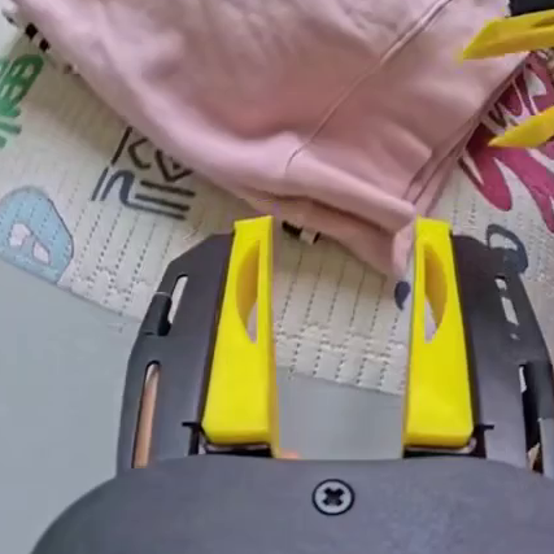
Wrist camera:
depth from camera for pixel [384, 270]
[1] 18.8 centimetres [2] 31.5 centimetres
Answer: 1
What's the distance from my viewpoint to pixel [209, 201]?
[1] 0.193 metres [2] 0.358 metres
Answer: 1
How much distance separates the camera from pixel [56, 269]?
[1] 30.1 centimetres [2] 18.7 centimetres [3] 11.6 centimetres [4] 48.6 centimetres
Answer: 2
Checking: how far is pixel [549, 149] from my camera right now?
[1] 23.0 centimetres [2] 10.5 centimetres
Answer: 1
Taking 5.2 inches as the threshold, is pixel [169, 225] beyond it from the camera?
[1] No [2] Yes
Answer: 2
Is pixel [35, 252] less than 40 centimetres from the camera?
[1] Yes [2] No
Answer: 1
